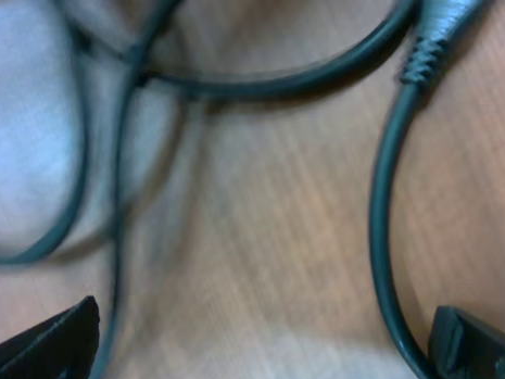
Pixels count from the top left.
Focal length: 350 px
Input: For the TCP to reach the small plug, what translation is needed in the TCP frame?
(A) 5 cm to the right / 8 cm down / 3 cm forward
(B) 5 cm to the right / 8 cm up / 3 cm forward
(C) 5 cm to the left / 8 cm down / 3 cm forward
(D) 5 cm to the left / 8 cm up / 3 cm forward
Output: B
